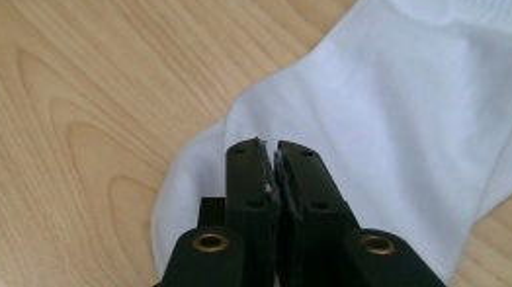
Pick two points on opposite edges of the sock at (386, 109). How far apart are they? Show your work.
Physical span ≈ 9.1 cm
Endpoints: (324, 39), (480, 214)
Apparent span = √((480 - 324)² + (214 - 39)²) = 234 px
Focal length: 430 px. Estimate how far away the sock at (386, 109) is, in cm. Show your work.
Depth = focal length × physical span / apparent span = 430 × 9.1 / 234 = 16.7 cm
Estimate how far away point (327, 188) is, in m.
0.09
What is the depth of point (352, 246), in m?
0.07
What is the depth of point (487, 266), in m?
0.14
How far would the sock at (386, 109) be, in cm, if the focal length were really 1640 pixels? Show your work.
Depth = focal length × physical span / apparent span = 1640 × 9.1 / 234 = 63.8 cm
